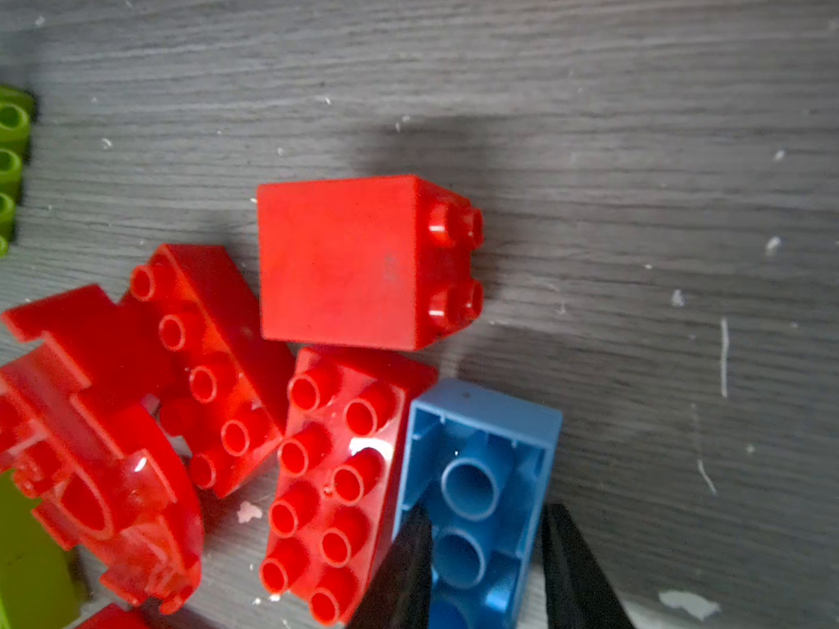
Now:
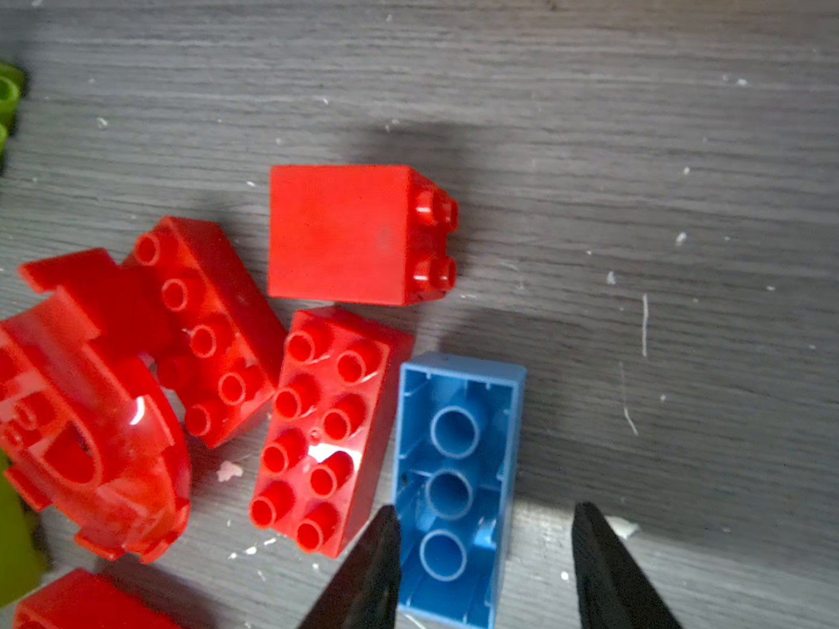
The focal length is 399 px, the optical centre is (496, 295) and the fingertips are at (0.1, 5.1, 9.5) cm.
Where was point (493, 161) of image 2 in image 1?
[523, 158]
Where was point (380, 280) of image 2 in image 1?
[387, 318]
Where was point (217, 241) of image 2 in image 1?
[220, 267]
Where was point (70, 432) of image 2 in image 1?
[77, 481]
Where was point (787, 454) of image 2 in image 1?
out of view
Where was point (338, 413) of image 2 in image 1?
[349, 470]
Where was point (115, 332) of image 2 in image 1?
[106, 381]
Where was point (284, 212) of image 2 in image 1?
[276, 240]
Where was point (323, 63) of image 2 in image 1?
[324, 56]
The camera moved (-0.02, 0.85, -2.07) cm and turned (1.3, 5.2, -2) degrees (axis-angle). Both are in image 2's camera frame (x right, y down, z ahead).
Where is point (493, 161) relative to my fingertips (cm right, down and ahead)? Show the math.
In image 1: (523, 158)
Lens distortion: small
Without the rotation = (523, 158) rotated by (-1.3, -5.2, 2) degrees = (491, 169)
Shift in y = 169 - 161 = 8 px, too small to triangulate
Depth: about 11.9 cm
Right of the camera: about -0.1 cm
Down from the camera: about -3.7 cm
From the fingertips = (right, down, depth) - fingertips = (-0.1, -3.7, 11.9) - (0.1, 5.1, 9.5) = (-0.2, -8.8, 2.4) cm
If I closed now, would that point be between the fingertips? no
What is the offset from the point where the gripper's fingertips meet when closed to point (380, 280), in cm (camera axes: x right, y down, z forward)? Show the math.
In image 1: (387, 318)
Lens distortion: small
Without the rotation = (387, 318) rotated by (-1.3, -5.2, 2) degrees = (346, 323)
Shift in y = 323 - 280 = 43 px
Pixels from centre = 323 - 295 = 28 px
Depth = (focal length * move down - pixels from centre * move ahead) / shift = (399 * 0.85 - 28 * (-2.07)) / 43 = (339.15 - (-57.96)) / 43 = 397.11 / 43 = 9.2 cm
Right of the camera = (x - centre x) * depth / focal length = (380 - 496) * 9.2 / 399 = -2.7 cm
Down from the camera = (y - centre y) * depth / focal length = (280 - 295) * 9.2 / 399 = -0.3 cm
From the fingertips = (right, down, depth) - fingertips = (-2.7, -0.3, 9.2) - (0.1, 5.1, 9.5) = (-2.8, -5.4, -0.3) cm
If I closed now, would that point be between the fingertips? no
